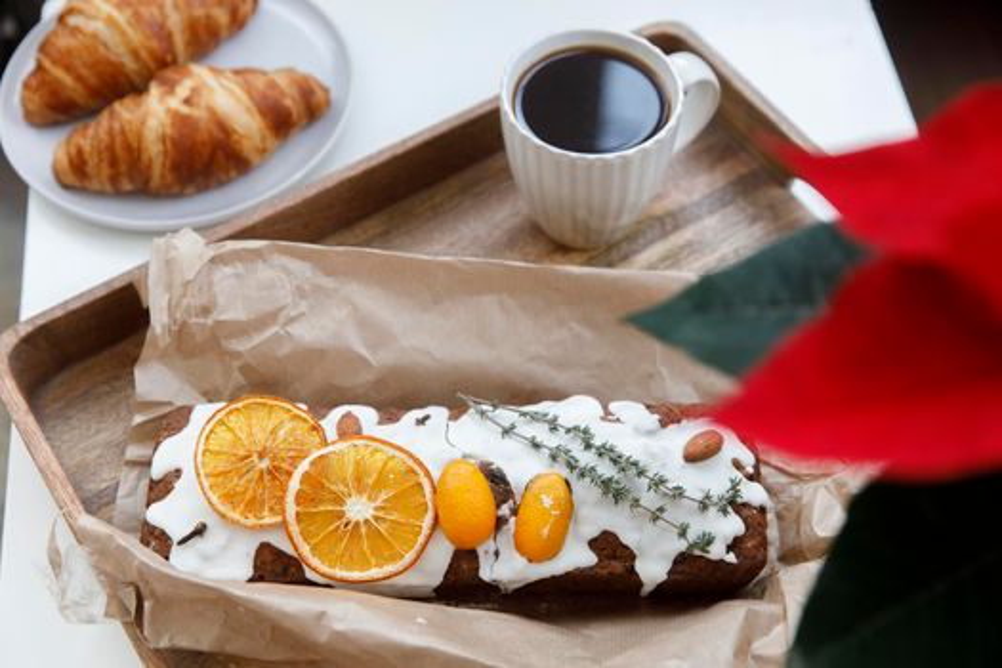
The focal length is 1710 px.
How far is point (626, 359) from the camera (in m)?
0.777
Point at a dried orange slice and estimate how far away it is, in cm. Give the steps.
Position in the image: (359, 510)
Edge pixels: (289, 533), (434, 485)
Apparent size = √((434 - 289)² + (533 - 485)²) = 153 px
True size ≈ 6.3 cm
Distance = focal length · true size / apparent size = 1710 · 6.3 / 153 = 70.4 cm
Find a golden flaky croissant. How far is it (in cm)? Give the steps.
Position in the image: (189, 130)
Edge pixels: (54, 170), (325, 90)
Apparent size = √((325 - 54)² + (170 - 90)²) = 283 px
True size ≈ 13.8 cm
Distance = focal length · true size / apparent size = 1710 · 13.8 / 283 = 83.4 cm
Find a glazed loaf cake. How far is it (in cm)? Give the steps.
Position in the image: (468, 560)
Edge pixels: (147, 520), (766, 554)
Apparent size = √((766 - 147)² + (554 - 520)²) = 620 px
True size ≈ 26.1 cm
Distance = focal length · true size / apparent size = 1710 · 26.1 / 620 = 72.0 cm
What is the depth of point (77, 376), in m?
0.787
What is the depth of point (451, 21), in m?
0.916
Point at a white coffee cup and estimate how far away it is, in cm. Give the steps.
Position in the image: (604, 176)
Edge pixels: (535, 218), (688, 54)
Apparent size = √((688 - 535)² + (218 - 54)²) = 224 px
True size ≈ 10.2 cm
Distance = focal length · true size / apparent size = 1710 · 10.2 / 224 = 77.9 cm
